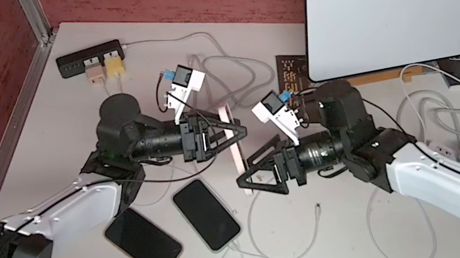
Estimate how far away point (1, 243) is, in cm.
47.4
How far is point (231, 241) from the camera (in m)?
0.866
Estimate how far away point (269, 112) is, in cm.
72.1
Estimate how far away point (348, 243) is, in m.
0.873
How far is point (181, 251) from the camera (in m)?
0.858
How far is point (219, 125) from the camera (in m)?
0.694
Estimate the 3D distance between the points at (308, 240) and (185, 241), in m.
0.239
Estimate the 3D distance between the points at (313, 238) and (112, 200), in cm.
43.4
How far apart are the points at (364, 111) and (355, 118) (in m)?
0.019
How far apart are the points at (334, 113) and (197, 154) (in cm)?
21.3
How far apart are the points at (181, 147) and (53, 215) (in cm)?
21.7
